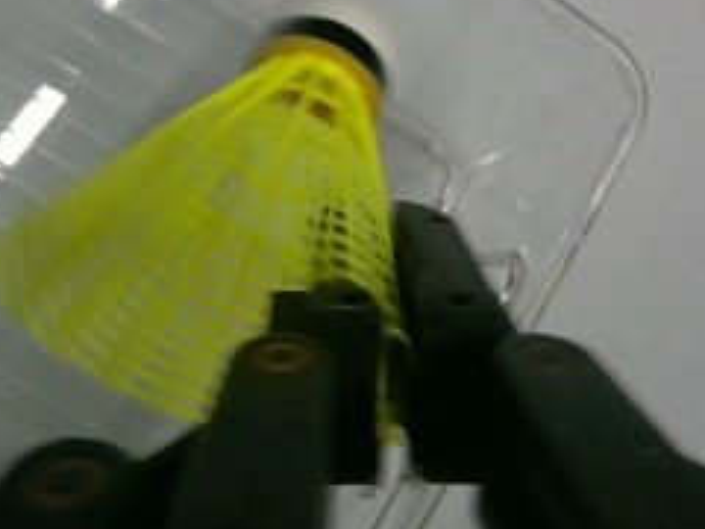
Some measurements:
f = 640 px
Q: The point at column 189, row 45 is how far from the camera, in inches? Digits only.
A: 6.5
Q: More than 8.3 inches between the camera and the point at column 4, row 74?
A: no
Q: What is the depth value of the point at column 295, row 445, in inches? Digits only.
A: 2.4
Q: Which is nearer to the camera, would you say: the point at column 621, row 74 or the point at column 19, row 245?
A: point at column 19, row 245
Q: Distance of the point at column 154, row 51 from camera < 13 inches?
A: yes
Q: Could you estimate how far the point at column 609, row 345 is from the camera, in inches? Digits only.
A: 7.6
Q: If you stretched a string from the point at column 154, row 51 straight to the point at column 189, row 45, how long would it be, in inches? Digits only.
A: 0.4
Q: How far is it from the point at column 621, row 74 over to the point at column 4, row 74, in inches? Digits only.
A: 6.9
